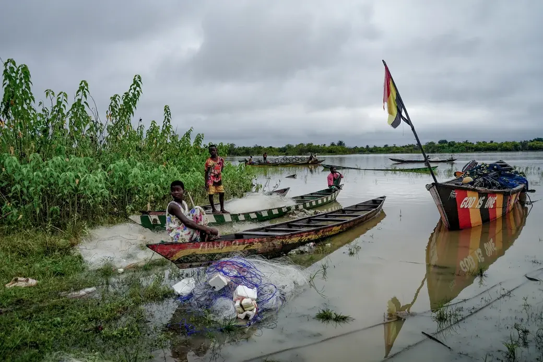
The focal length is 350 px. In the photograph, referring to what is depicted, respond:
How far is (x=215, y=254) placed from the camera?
16.9ft

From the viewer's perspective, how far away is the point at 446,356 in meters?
3.26

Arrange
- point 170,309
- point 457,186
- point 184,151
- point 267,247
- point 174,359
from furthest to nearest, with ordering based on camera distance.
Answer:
point 184,151 > point 457,186 > point 267,247 > point 170,309 > point 174,359

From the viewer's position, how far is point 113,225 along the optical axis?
24.2 feet

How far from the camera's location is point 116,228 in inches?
288

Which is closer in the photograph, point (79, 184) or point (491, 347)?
point (491, 347)

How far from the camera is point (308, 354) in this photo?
3.29 m

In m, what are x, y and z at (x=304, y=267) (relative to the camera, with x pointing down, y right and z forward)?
(1.42, 0.55, 5.85)

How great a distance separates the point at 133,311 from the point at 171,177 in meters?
5.11

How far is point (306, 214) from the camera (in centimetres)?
1041

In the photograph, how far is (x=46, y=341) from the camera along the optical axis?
3289 millimetres

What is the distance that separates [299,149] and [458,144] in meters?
30.3

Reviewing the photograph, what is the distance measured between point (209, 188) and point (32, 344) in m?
5.40

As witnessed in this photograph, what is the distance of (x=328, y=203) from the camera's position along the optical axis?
1221 centimetres

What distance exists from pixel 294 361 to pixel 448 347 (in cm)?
151

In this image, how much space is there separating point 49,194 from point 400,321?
21.4ft

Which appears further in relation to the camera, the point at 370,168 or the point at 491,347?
the point at 370,168

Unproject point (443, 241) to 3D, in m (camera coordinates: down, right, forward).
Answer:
(1.30, 3.68, 7.59)

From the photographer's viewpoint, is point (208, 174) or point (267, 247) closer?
point (267, 247)

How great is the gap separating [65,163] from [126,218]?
1831 mm

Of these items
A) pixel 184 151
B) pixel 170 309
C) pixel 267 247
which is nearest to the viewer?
pixel 170 309

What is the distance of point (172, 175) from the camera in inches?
347

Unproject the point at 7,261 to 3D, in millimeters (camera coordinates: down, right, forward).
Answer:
(1175, -3832, 5148)
